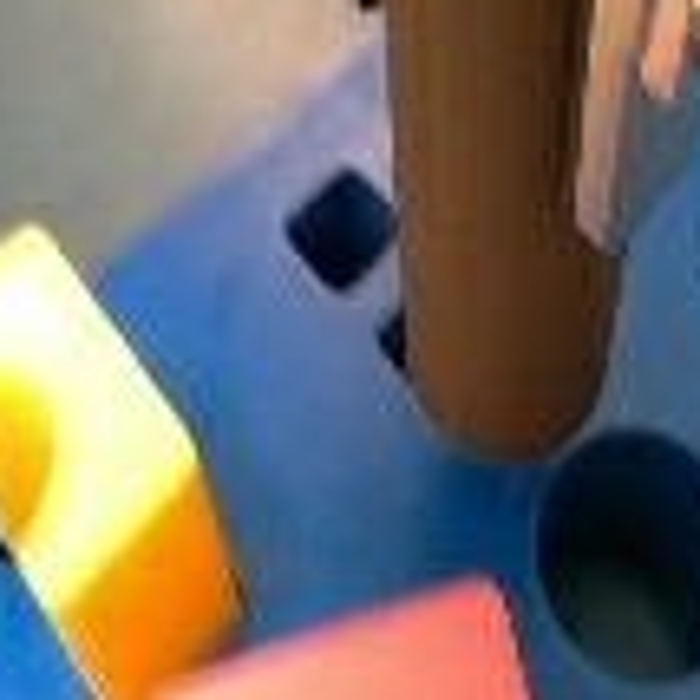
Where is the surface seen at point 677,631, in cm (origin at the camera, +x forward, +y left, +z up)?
(24.7, -8.0, -5.2)

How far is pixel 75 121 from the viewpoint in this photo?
33.2 cm

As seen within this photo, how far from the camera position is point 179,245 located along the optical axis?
24.6 cm

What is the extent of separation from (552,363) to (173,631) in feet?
0.253

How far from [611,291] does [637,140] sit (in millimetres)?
52

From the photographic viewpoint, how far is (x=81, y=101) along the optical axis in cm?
33.5

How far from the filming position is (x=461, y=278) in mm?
158

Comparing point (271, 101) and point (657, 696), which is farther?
point (271, 101)

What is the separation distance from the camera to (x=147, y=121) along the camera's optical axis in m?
0.330

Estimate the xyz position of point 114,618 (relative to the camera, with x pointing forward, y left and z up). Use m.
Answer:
(0.173, 0.038, -0.032)

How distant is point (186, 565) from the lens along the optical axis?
0.182 m

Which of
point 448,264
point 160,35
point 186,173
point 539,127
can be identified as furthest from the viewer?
point 160,35

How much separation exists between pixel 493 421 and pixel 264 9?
0.648 feet

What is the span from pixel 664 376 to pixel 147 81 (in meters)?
0.191

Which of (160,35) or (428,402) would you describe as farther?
(160,35)

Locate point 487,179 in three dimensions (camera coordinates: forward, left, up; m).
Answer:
(0.140, -0.019, 0.018)

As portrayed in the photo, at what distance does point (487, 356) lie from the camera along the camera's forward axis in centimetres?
16.9

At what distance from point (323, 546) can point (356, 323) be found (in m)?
0.041

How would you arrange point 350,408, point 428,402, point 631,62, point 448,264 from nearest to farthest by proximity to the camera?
point 631,62
point 448,264
point 428,402
point 350,408

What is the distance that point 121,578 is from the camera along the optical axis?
0.551 ft

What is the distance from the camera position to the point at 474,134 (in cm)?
13.5

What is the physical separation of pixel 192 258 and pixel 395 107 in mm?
106

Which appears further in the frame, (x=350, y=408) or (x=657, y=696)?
(x=350, y=408)
